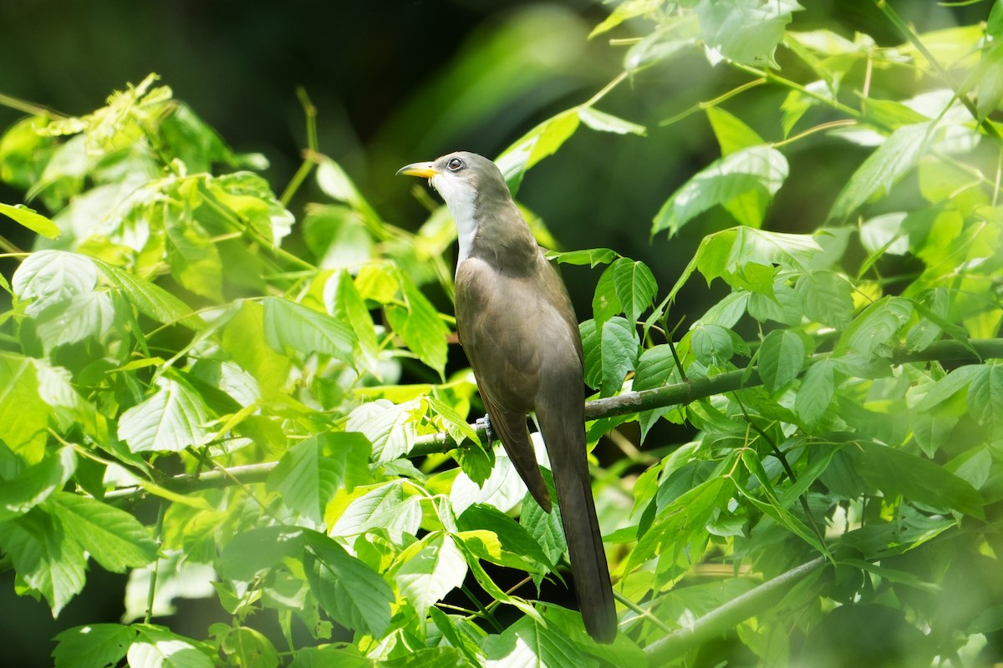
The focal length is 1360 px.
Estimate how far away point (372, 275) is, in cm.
81.3
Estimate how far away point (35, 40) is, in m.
1.115
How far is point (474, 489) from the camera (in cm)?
66.1
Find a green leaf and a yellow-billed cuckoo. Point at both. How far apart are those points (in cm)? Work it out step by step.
Green leaf: pixel (748, 252), depth ≈ 60.9 cm
Yellow-billed cuckoo: pixel (526, 360), depth ≈ 74.5 cm
Difference in the image plane ≈ 10.9 cm
Depth difference = 74.5 - 60.9 = 13.6 cm
Total distance = √(difference in the image plane² + depth difference²) = √(10.9² + 13.6²) = 17.4 cm
